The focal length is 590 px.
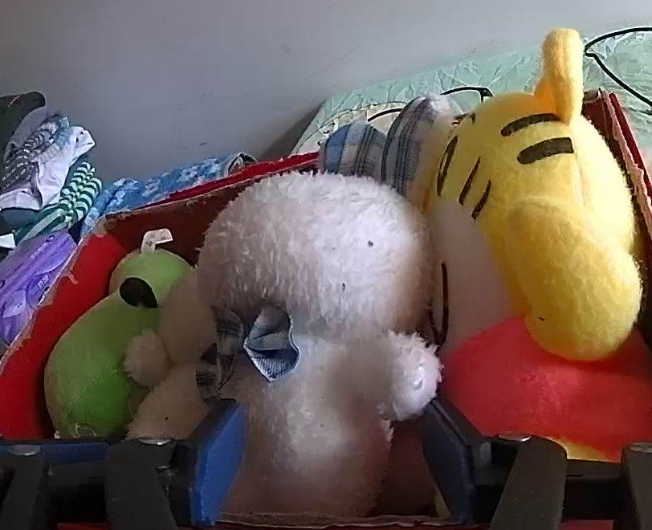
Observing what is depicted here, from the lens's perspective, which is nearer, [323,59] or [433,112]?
[433,112]

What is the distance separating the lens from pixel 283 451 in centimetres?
16.0

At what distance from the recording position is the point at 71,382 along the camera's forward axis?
0.822 feet

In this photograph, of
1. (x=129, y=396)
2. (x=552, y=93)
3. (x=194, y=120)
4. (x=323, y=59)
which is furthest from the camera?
(x=194, y=120)

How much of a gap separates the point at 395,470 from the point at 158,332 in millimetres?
136

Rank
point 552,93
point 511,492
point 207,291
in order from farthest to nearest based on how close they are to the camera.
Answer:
point 207,291
point 552,93
point 511,492

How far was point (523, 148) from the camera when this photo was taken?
0.17 m

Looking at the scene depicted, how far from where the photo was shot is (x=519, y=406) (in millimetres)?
152

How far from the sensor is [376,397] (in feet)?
0.52

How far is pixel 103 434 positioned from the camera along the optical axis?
24.8 centimetres

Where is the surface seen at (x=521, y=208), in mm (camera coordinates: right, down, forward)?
(51, -15, 152)

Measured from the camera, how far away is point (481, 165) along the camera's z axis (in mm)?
175

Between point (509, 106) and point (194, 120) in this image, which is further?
point (194, 120)

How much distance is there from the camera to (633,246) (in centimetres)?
16.2

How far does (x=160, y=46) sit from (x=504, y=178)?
0.71 meters

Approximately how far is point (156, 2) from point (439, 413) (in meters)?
0.74

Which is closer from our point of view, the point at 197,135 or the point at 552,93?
the point at 552,93

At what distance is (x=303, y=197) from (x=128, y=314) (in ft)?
0.44

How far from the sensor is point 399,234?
18.0 centimetres

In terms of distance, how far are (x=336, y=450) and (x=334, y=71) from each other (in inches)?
24.82

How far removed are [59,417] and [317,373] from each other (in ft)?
0.51

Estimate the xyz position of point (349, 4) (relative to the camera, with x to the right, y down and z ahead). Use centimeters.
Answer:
(2.7, -30.3, 65.2)

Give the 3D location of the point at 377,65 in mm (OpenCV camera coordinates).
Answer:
(62, -241, 695)
